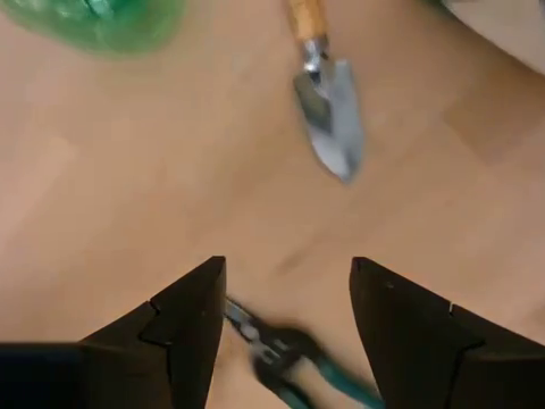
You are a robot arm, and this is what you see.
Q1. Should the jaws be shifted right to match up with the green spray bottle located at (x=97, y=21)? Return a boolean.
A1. false

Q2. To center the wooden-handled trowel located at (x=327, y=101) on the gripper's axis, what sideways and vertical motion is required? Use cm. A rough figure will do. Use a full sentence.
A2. It's 3 cm to the right and 4 cm up in the gripper's frame.

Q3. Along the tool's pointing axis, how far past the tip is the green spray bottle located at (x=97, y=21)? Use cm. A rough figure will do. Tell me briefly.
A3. Approximately 13 cm.

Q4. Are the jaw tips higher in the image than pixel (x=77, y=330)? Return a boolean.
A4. True.

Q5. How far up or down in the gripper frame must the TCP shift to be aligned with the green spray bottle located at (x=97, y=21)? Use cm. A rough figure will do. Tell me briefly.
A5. A correction of 8 cm up.

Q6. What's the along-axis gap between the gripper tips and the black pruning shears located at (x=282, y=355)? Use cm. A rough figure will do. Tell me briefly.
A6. About 11 cm, forward only.

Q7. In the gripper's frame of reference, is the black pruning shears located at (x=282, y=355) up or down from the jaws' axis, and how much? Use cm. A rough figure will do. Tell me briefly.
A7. The black pruning shears located at (x=282, y=355) is 12 cm down.

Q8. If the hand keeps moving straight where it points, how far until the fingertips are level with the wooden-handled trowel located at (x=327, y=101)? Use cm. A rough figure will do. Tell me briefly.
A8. Something like 12 cm.

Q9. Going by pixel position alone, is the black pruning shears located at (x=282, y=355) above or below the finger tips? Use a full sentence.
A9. In the image, the black pruning shears located at (x=282, y=355) is below the finger tips.

